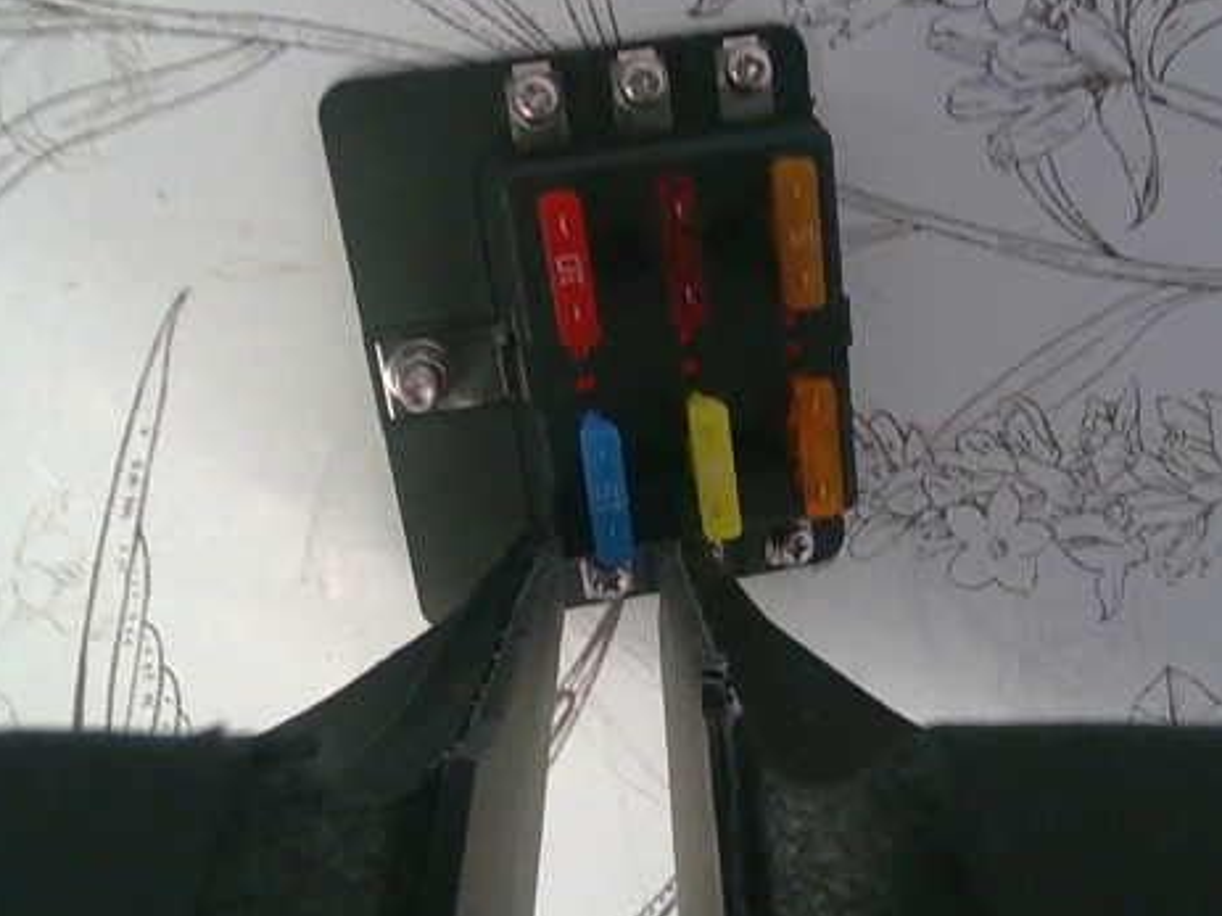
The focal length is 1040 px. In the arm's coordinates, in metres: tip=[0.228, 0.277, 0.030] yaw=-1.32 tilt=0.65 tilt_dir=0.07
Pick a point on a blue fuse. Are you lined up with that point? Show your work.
Blue fuse: at (603, 444)
Spot straight below the gripper: (586, 562)
Gap right in the picture: about 0.002 m
Gap up in the picture: about 0.018 m
Picture right, in the arm's axes = (cos(yaw), sin(yaw)) = (cos(-1.32), sin(-1.32)) = (0.248, -0.969)
Picture up, in the arm's axes = (-sin(yaw), cos(yaw)) = (0.969, 0.248)
Move = gap right * picture right + gap up * picture up = 0.002 * (0.248, -0.969) + 0.018 * (0.969, 0.248) = (0.018, 0.003) m
Goal = tip + move = (0.228, 0.277) + (0.018, 0.003) = (0.246, 0.280) m
Length of the move = sqrt(0.018^2 + 0.003^2) = 0.018 m
Lined up (within 0.02 m)? 0.018 < 0.02, so yes
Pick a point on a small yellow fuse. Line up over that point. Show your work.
Small yellow fuse: at (708, 415)
Spot straight below the gripper: (586, 562)
Gap right in the picture: about 0.016 m
Gap up in the picture: about 0.022 m
Picture right, in the arm's axes = (cos(yaw), sin(yaw)) = (cos(-1.32), sin(-1.32)) = (0.248, -0.969)
Picture up, in the arm's axes = (-sin(yaw), cos(yaw)) = (0.969, 0.248)
Move = gap right * picture right + gap up * picture up = 0.016 * (0.248, -0.969) + 0.022 * (0.969, 0.248) = (0.025, -0.010) m
Goal = tip + move = (0.228, 0.277) + (0.025, -0.010) = (0.253, 0.267) m
Length of the move = sqrt(0.025^2 + (-0.010)^2) = 0.027 m
Already lined up (within 0.02 m)? 0.027 >= 0.02, so no
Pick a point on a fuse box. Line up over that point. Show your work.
Fuse box: at (592, 238)
Spot straight below the gripper: (586, 562)
Gap right in the picture: about 0.001 m
Gap up in the picture: about 0.045 m
Picture right, in the arm's axes = (cos(yaw), sin(yaw)) = (cos(-1.32), sin(-1.32)) = (0.248, -0.969)
Picture up, in the arm's axes = (-sin(yaw), cos(yaw)) = (0.969, 0.248)
Move = gap right * picture right + gap up * picture up = 0.001 * (0.248, -0.969) + 0.045 * (0.969, 0.248) = (0.044, 0.010) m
Goal = tip + move = (0.228, 0.277) + (0.044, 0.010) = (0.272, 0.287) m
Length of the move = sqrt(0.044^2 + 0.010^2) = 0.045 m
Already lined up (within 0.02 m)? 0.045 >= 0.02, so no
